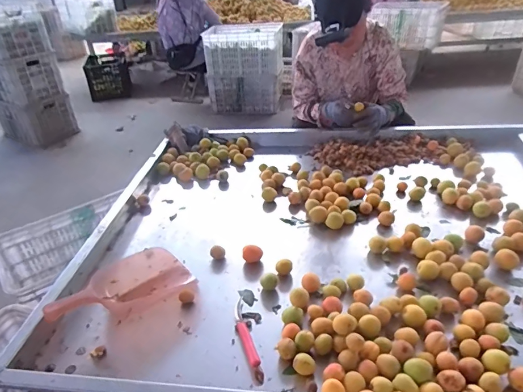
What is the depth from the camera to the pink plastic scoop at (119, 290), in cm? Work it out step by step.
Edges: (48, 322), (177, 258)
Physical span parallel to the image plane ≈ 31.1 cm
Span in pixels = sqrt((177 - 48)^2 + (322 - 258)^2) = 144 px
Focal length ≈ 390 px
Distance from the camera = focal length * physical span / span in pixels = 390 * 31.1 / 144 = 84.2 cm
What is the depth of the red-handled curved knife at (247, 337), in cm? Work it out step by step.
Edges: (237, 301), (262, 384)
Physical span parallel to the image plane ≈ 16.2 cm
Span in pixels = sqrt((262 - 237)^2 + (384 - 301)^2) = 87 px
Distance from the camera = focal length * physical span / span in pixels = 390 * 16.2 / 87 = 72.6 cm
